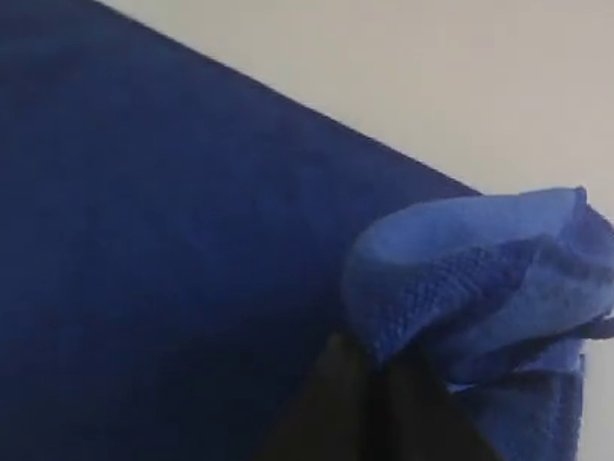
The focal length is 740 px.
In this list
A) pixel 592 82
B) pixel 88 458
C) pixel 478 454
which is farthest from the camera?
pixel 592 82

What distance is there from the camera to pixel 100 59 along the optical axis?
0.360 metres

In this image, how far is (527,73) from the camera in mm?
363

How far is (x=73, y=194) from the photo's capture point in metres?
0.342

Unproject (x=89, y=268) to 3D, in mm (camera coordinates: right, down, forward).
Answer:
(-93, 16, 333)

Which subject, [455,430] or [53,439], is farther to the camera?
[53,439]

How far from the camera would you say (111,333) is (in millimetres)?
325

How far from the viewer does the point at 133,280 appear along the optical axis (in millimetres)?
331

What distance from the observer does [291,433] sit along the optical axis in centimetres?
8.8

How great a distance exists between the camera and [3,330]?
0.327 metres

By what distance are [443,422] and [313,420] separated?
0.016m

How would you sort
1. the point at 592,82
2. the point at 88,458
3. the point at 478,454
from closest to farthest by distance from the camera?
the point at 478,454, the point at 88,458, the point at 592,82

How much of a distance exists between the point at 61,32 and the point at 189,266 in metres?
0.132

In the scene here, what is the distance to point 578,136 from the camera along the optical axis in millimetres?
355

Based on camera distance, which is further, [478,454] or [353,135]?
[353,135]

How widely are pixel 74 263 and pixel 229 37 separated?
0.425 ft

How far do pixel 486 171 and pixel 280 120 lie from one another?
0.331 feet

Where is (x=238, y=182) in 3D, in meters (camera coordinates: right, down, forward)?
(-0.031, -0.022, 0.342)

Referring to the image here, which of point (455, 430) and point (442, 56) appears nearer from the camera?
point (455, 430)

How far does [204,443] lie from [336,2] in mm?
218

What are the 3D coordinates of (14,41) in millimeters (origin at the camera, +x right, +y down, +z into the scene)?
(-137, -89, 363)

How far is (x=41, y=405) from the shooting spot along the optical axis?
31.9 cm

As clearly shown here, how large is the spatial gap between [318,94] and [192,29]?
0.070m
